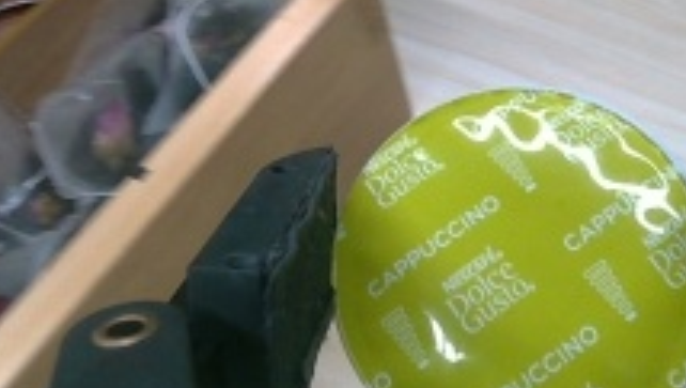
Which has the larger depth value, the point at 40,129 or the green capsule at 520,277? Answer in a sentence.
That's the point at 40,129.
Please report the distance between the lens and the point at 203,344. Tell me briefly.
Estimated at 0.072 meters.
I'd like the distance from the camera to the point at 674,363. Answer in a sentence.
That's 0.075 meters.
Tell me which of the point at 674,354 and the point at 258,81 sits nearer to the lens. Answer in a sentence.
The point at 674,354 sits closer.
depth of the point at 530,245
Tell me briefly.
Looks like 0.080 meters.
